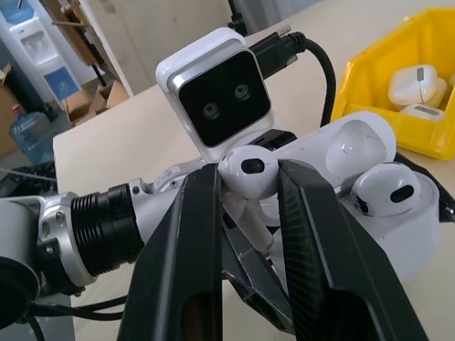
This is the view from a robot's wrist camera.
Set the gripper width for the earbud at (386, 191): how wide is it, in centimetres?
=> 2.2 cm
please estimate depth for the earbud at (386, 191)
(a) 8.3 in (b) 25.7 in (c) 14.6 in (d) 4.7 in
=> (d) 4.7 in
